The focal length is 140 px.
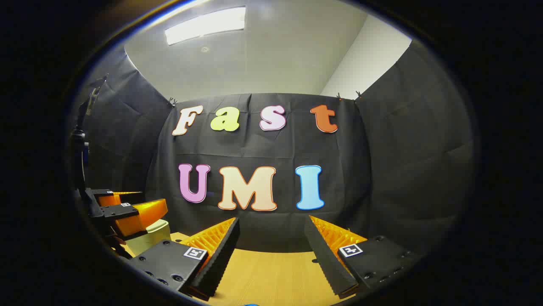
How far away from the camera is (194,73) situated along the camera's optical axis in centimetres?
166.0

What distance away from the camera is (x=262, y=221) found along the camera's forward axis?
748 mm

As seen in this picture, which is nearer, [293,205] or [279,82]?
[293,205]

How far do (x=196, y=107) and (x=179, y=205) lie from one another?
3.259 feet

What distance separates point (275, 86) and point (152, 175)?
2543mm

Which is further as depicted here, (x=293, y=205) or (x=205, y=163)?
(x=205, y=163)

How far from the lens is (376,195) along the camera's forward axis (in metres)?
0.668

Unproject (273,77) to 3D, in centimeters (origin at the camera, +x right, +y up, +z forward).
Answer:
(10.6, 182.0, 203.7)

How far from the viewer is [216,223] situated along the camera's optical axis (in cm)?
77.2

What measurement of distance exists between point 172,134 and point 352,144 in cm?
144.8

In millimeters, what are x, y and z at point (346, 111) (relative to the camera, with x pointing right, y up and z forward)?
(637, 501, 914)

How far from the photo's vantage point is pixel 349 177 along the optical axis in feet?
2.467

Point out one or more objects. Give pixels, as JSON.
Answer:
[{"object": "lit ceiling light", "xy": [205, 24]}]

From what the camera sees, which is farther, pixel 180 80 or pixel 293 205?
pixel 180 80

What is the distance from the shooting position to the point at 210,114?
1.033 m

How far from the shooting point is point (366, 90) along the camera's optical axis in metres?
0.785

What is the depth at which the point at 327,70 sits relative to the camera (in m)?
1.729

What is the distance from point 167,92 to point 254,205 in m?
3.107
